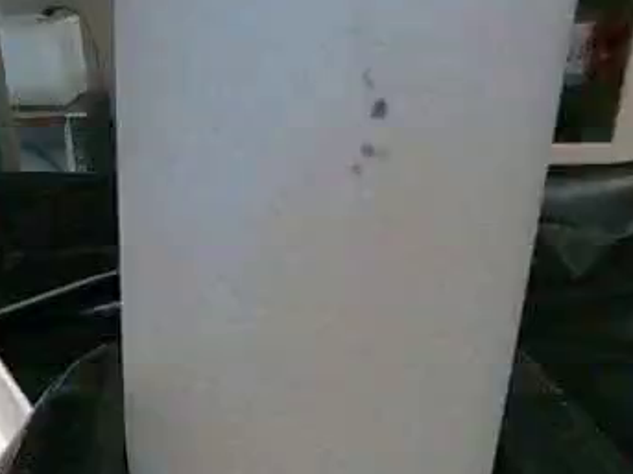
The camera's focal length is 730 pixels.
[INFO] distance between the leg near (336, 286) and the surface at (563, 454): 3.4 centimetres
[INFO] straight-line distance the surface at (222, 441) to the surface at (390, 430): 1.6 centimetres
[INFO] the surface at (434, 260) / the surface at (259, 177) distance: 1.7 centimetres
[INFO] distance from camera to the surface at (259, 177): 6.2 centimetres
[INFO] the leg near (336, 286) distance to camera: 6.4 centimetres
